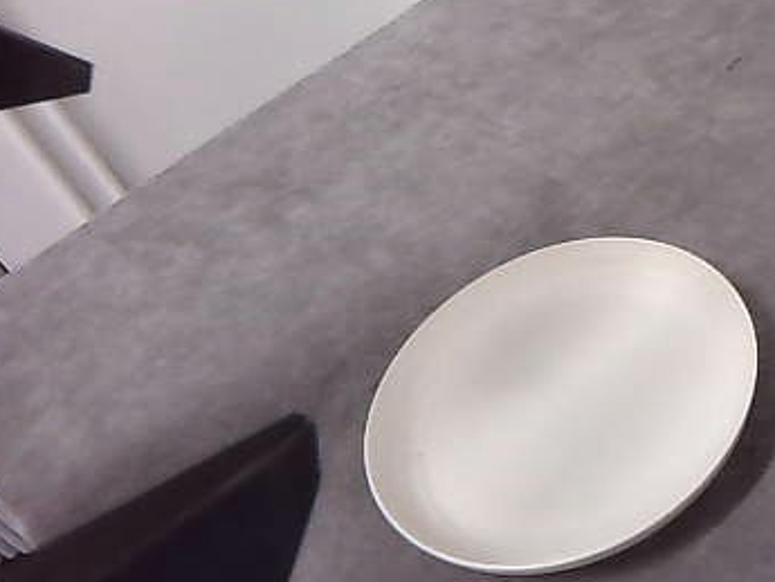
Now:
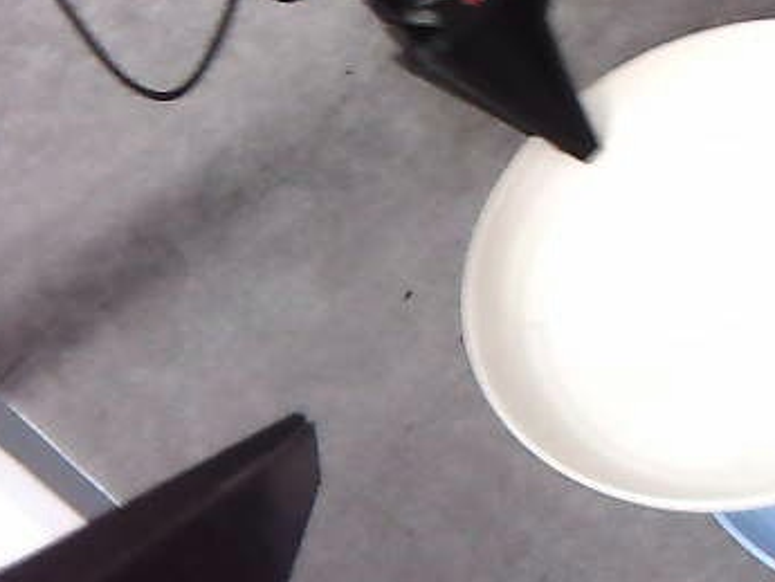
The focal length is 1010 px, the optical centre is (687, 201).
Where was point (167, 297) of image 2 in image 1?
hidden
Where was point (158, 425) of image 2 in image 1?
out of view
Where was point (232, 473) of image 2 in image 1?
on the gripper
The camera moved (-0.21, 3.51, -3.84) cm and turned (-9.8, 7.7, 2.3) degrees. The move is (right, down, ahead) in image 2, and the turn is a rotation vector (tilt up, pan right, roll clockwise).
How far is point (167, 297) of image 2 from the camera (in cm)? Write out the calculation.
In image 1: hidden, so can't triangulate
Depth ≈ 53.6 cm
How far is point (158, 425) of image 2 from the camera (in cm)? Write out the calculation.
In image 1: out of view, so can't triangulate
Depth ≈ 48.8 cm
